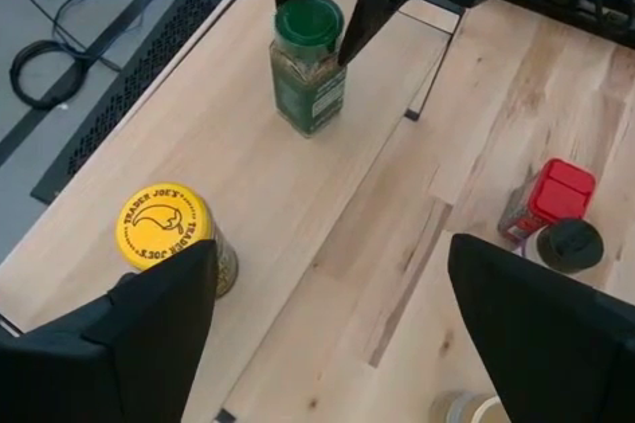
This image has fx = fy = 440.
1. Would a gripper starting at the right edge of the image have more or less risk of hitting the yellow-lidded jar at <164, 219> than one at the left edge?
less
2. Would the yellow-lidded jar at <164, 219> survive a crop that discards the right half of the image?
yes
